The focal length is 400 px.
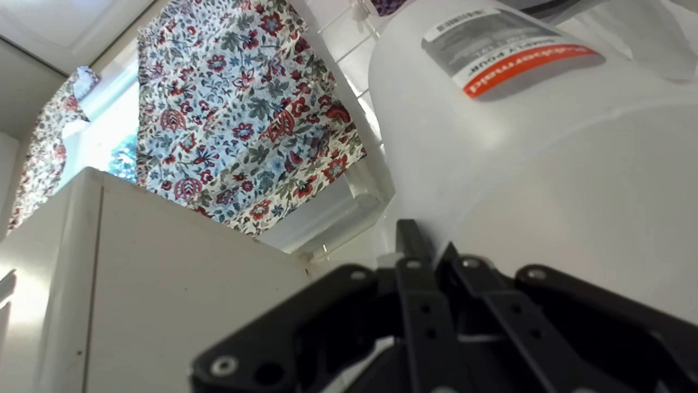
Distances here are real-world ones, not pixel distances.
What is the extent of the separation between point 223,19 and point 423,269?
1.026 meters

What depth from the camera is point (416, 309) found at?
9.7 centimetres

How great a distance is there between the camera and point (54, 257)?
286 millimetres

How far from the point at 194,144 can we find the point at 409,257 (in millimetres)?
697

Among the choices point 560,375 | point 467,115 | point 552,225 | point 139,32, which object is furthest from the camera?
point 139,32

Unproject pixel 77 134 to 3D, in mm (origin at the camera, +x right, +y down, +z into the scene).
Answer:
(-871, -201, 1276)

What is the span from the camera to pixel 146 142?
0.888m

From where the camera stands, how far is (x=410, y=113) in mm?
183

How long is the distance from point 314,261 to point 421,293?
48.9 centimetres

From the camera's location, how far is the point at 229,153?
2.412ft

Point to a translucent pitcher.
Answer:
(588, 218)

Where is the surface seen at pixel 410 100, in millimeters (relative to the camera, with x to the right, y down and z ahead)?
(28, -45, 186)

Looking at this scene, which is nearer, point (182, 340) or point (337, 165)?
point (182, 340)

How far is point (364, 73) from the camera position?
729 millimetres

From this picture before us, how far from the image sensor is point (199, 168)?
0.748 m

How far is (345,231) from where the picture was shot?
57.4cm

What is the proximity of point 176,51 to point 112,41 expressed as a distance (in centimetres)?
94.7

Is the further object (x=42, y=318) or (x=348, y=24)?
(x=348, y=24)
